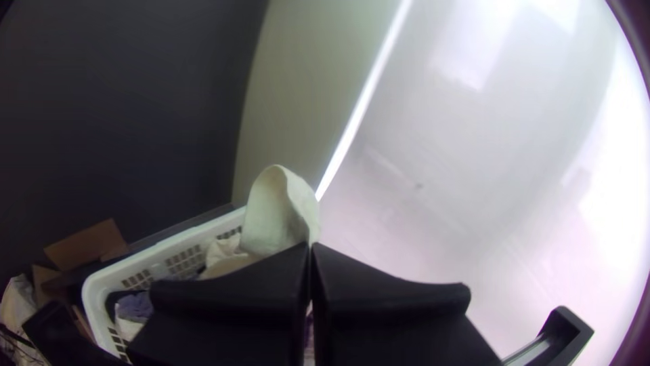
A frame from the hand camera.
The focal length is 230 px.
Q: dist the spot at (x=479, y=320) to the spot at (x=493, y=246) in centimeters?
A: The distance separating the spot at (x=479, y=320) and the spot at (x=493, y=246) is roughly 28.6cm.
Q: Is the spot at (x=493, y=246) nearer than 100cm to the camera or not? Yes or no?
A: yes
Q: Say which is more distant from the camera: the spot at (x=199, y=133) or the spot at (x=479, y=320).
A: In terms of distance to the camera, between the spot at (x=199, y=133) and the spot at (x=479, y=320) the larger belongs to the spot at (x=199, y=133).
